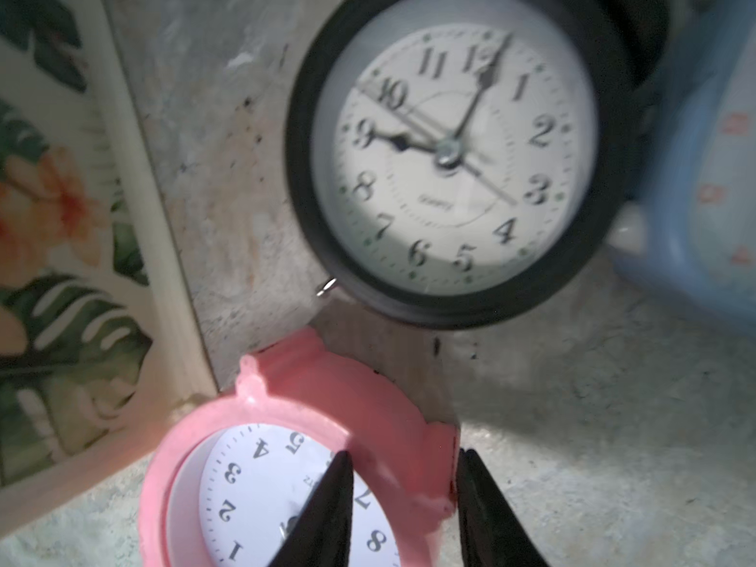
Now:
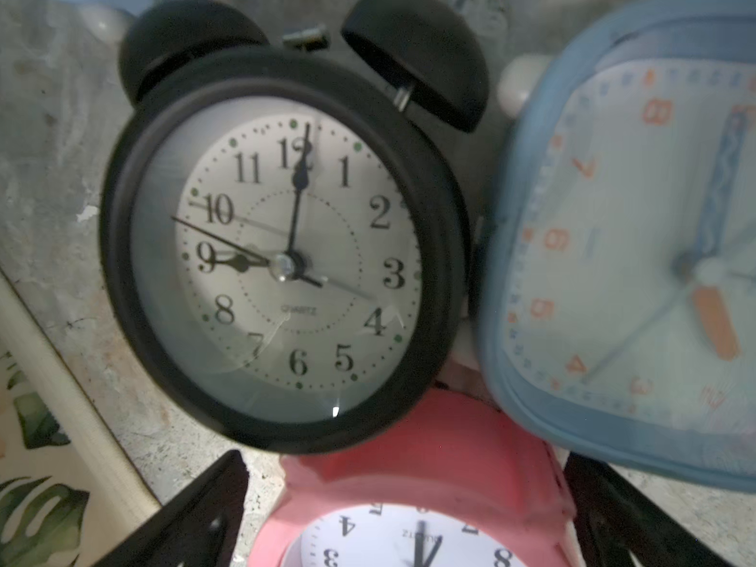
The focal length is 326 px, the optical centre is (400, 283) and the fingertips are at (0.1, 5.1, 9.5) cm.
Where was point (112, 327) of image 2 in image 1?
[230, 175]
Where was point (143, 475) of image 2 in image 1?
[206, 340]
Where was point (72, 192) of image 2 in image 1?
[232, 37]
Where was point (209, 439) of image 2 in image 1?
[289, 311]
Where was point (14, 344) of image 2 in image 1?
[126, 174]
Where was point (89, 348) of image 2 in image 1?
[195, 194]
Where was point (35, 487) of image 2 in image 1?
[113, 308]
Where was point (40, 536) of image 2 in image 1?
[110, 354]
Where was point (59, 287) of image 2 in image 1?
[186, 128]
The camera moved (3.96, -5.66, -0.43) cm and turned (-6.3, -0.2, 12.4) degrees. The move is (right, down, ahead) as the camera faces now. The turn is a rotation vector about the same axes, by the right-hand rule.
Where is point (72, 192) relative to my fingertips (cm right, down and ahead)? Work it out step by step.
Match in image 1: (232, 37)
Lens distortion: small
Without the rotation = (232, 37) rotated by (6.3, 0.2, -12.4) degrees = (161, 24)
Disparity in y = 24 − 192 = -168 px
Pixels from centre = 24 − 283 = -259 px
Depth = (focal length × move down − pixels from centre × move ahead) / disparity = (326 × (-5.66) − (-259) × (-0.43)) / (-168) = (-1845.16 − 111.37) / (-168) = -1956.53 / (-168) = 11.6 cm
Right of the camera ≈ -11.8 cm
Down from the camera ≈ -3.1 cm
From the fingertips = (right, down, depth) − fingertips = (-11.8, -3.1, 11.6) − (0.1, 5.1, 9.5) = (-11.9, -8.2, 2.1) cm
Between the fingers? no
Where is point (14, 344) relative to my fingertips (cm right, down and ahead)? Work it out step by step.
Match in image 1: (126, 174)
Lens distortion: small
Without the rotation = (126, 174) rotated by (6.3, 0.2, -12.4) degrees = (97, 198)
Disparity in y = 198 − 344 = -146 px
Pixels from centre = 198 − 283 = -85 px
Depth = (focal length × move down − pixels from centre × move ahead) / disparity = (326 × (-5.66) − (-85) × (-0.43)) / (-146) = (-1845.16 − 36.55) / (-146) = -1881.71 / (-146) = 12.9 cm
Right of the camera ≈ -15.4 cm
Down from the camera ≈ 2.3 cm
From the fingertips = (right, down, depth) − fingertips = (-15.4, 2.3, 12.9) − (0.1, 5.1, 9.5) = (-15.5, -2.8, 3.4) cm
Between the fingers? no
